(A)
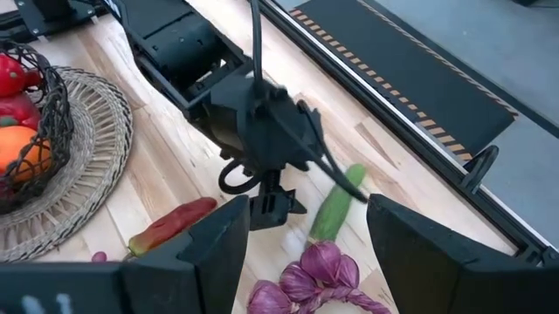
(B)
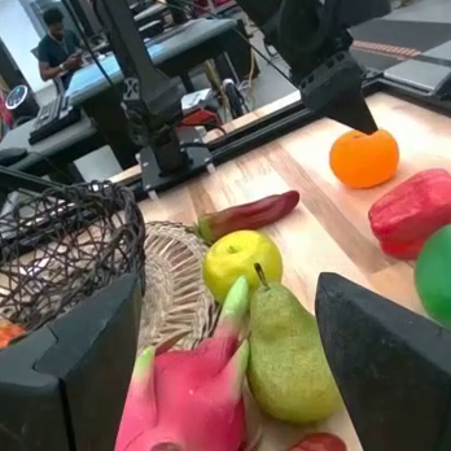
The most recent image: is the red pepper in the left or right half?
Right
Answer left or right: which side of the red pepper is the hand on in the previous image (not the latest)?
Right
